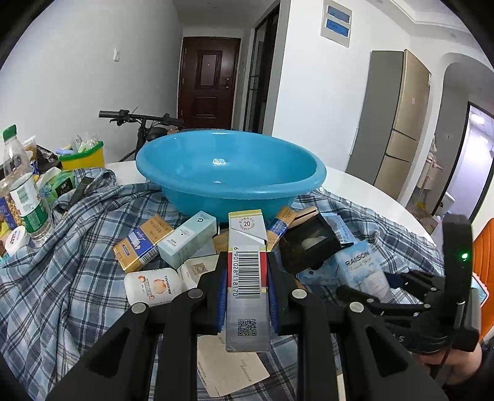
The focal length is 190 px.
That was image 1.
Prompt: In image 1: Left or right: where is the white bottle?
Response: Left

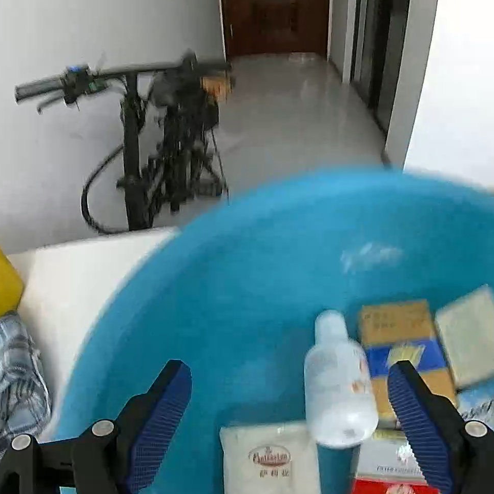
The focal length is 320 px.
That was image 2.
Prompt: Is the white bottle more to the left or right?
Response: Right

